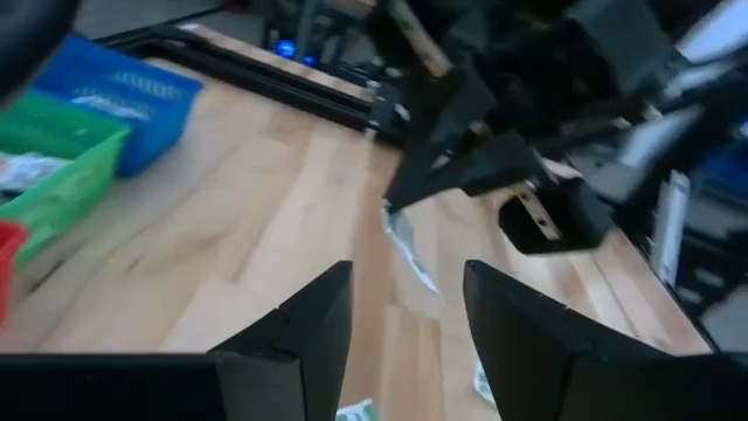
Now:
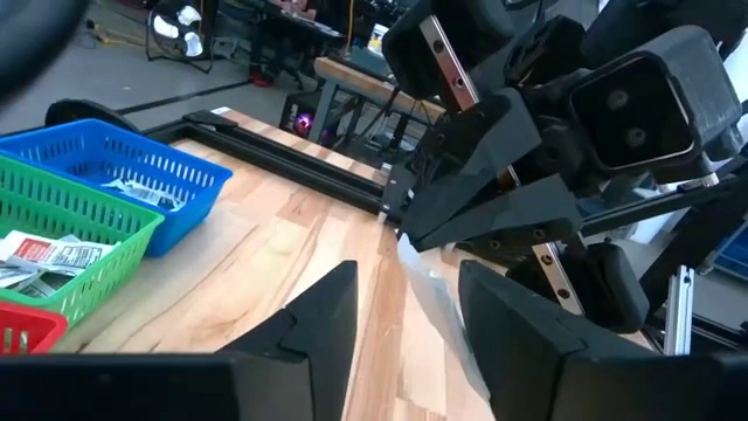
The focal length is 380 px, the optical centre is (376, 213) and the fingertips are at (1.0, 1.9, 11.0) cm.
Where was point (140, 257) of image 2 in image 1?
[110, 174]
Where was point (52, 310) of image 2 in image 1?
[7, 222]
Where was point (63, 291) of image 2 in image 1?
[15, 204]
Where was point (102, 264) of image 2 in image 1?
[59, 179]
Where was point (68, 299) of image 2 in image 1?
[27, 214]
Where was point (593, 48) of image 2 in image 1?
out of view
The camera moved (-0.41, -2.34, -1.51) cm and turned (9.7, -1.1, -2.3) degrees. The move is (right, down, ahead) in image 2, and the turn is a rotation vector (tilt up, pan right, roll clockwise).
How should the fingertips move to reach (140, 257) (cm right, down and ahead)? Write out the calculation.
In image 1: (110, 174)
Lens distortion: small
Corrected for the turn = (110, 174) rotated by (-9.7, 1.1, 2.3) degrees = (123, 228)
Shift in y = 228 - 257 = -29 px
Pixels from centre = 228 - 213 = 15 px
Depth = (focal length * move down - pixels from centre * move ahead) / shift = (380 * (-2.34) - 15 * (-1.51)) / (-29) = (-889.2 - (-22.65)) / (-29) = -866.55 / (-29) = 29.9 cm
Right of the camera = (x - centre x) * depth / focal length = (140 - 376) * 29.9 / 380 = -18.6 cm
Down from the camera = (y - centre y) * depth / focal length = (257 - 213) * 29.9 / 380 = 3.5 cm
Offset = (right, down, depth) - fingertips = (-18.6, 3.5, 29.9) - (1.0, 1.9, 11.0) = (-19.6, 1.6, 18.9) cm
Between the fingers? no
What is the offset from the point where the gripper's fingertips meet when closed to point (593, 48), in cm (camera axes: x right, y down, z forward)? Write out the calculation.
In image 1: out of view, so can't triangulate
Estimated depth ≈ 20.9 cm
Right of the camera ≈ 12.1 cm
Down from the camera ≈ -9.2 cm
Offset = (right, down, depth) - fingertips = (12.1, -9.2, 20.9) - (1.0, 1.9, 11.0) = (11.1, -11.1, 9.9) cm
Between the fingers? no
